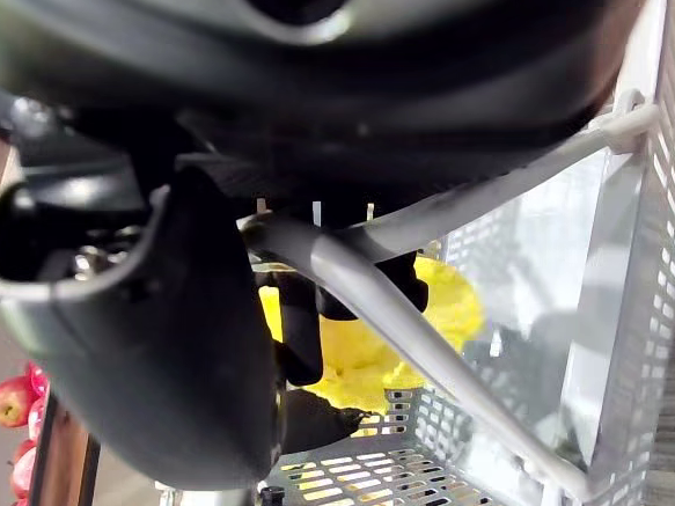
Seen from the camera, the point at (349, 237) lies at a depth of 83 mm.
Of the point at (358, 464) and the point at (247, 456), the lower depth value goes to the point at (247, 456).
The point at (349, 237) and the point at (206, 306) sit about 36 mm from each other.
